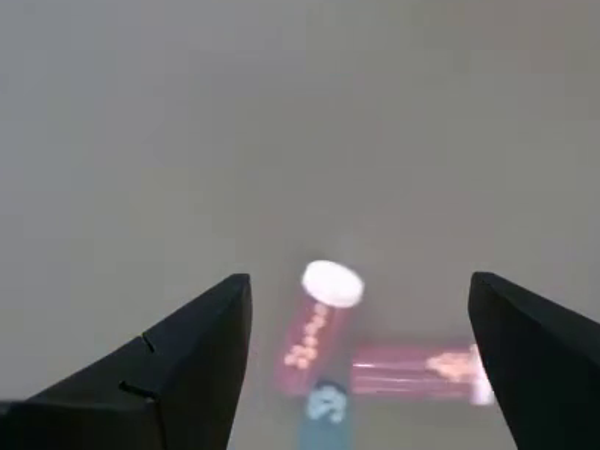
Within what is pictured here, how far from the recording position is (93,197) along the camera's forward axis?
0.799 feet

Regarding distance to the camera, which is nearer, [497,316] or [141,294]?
[497,316]

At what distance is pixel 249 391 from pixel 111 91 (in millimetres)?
168

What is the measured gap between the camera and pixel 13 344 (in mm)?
286

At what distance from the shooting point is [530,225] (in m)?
0.206

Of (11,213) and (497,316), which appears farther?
(11,213)

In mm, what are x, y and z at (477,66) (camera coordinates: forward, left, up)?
(190, -72, 64)

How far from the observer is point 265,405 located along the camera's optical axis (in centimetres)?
26.6

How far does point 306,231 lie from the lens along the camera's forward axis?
22.8 cm

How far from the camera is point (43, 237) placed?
0.257 metres

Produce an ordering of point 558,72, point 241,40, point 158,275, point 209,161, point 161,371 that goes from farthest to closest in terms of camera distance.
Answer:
point 158,275 → point 209,161 → point 241,40 → point 558,72 → point 161,371

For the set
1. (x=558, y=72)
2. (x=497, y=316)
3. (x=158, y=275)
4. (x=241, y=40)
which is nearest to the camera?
(x=497, y=316)

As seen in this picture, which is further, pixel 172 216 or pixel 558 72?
pixel 172 216

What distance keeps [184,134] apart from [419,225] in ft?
0.378

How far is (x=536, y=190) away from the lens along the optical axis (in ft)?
0.658

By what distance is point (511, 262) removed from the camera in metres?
0.213

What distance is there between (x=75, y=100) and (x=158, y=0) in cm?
6.2

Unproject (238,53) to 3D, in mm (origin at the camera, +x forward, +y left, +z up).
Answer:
(207, 26, 73)

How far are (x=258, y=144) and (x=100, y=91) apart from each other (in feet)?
0.252

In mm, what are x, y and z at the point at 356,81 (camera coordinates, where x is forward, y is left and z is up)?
(201, -24, 60)

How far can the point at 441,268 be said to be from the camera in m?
0.220

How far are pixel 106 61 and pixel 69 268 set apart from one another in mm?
110

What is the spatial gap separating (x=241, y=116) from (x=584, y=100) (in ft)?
0.470
